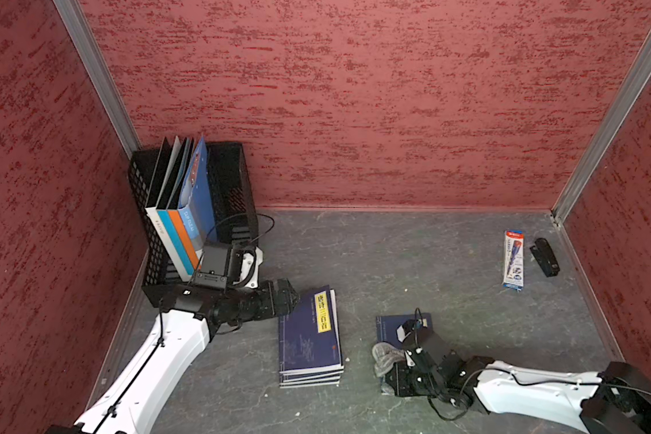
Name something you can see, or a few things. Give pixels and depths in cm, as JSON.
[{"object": "blue orange upright folder", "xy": [198, 204], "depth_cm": 83.6}, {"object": "white blue pen box", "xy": [513, 239], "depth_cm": 115.5}, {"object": "white teal upright book", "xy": [158, 209], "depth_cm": 80.5}, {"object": "small black device", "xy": [541, 251], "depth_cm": 109.7}, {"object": "black mesh file basket", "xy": [237, 209], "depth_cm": 115.8}]
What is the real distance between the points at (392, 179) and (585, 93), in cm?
50.2
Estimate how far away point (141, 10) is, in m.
0.84
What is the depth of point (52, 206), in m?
0.81
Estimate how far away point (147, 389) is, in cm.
46.4
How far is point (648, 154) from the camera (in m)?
0.92
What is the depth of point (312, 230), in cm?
119.4
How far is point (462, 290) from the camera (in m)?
1.06
